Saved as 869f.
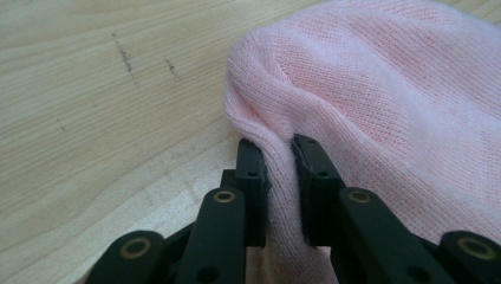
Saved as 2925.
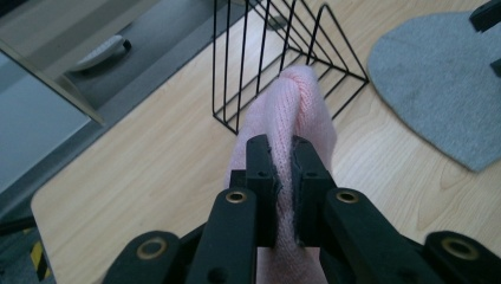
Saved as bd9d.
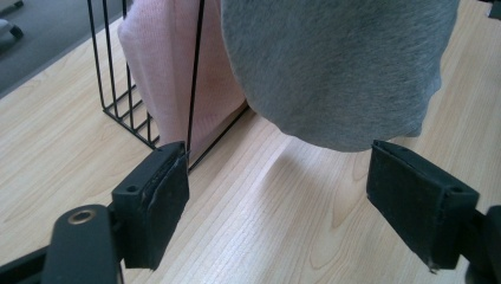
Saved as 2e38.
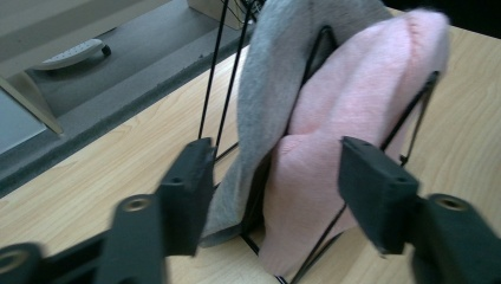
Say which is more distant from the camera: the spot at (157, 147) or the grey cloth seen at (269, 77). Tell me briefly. My answer is the spot at (157, 147).
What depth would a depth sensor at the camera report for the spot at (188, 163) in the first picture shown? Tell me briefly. I'd estimate 5.1 inches.
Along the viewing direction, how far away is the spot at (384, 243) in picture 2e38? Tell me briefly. Estimated at 2.8 inches.
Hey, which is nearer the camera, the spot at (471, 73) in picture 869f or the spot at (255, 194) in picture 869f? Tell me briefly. Pretty sure it's the spot at (255, 194) in picture 869f.
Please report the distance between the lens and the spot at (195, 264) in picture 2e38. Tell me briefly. 9.7 inches, roughly.
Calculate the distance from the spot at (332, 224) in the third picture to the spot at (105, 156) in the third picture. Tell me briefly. Roughly 10.6 inches in a straight line.
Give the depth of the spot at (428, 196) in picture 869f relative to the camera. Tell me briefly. I'd say 3.6 inches.
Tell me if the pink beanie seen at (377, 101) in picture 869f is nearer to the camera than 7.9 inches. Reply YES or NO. YES
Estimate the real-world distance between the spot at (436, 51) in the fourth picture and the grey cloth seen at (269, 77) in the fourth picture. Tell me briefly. Close to 2.7 inches.
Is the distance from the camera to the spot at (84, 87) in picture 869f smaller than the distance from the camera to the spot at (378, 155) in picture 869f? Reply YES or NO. NO
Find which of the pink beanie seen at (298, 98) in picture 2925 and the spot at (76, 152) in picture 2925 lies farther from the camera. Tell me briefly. Looks like the spot at (76, 152) in picture 2925.
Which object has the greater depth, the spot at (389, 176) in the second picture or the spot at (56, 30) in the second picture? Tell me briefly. The spot at (56, 30) in the second picture is deeper.
